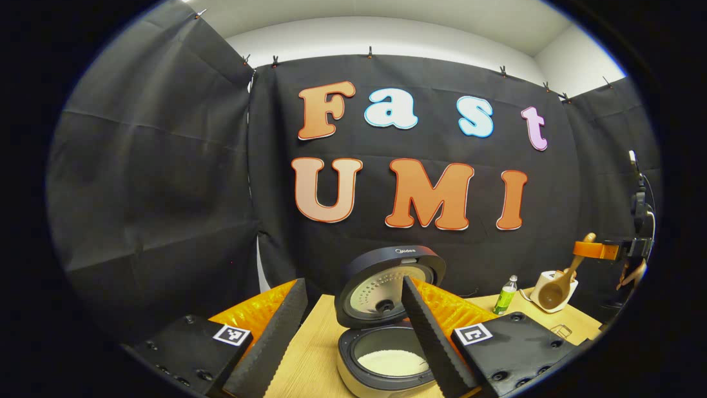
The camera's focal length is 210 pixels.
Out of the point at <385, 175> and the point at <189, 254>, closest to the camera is the point at <189, 254>.
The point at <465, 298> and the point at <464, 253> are 11.2 inches apart.
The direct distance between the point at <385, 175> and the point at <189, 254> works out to 33.0 inches.
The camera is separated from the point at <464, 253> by 31.7 inches.
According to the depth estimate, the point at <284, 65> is 35.4 inches from the camera.
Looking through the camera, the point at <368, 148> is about 33.7 inches away.
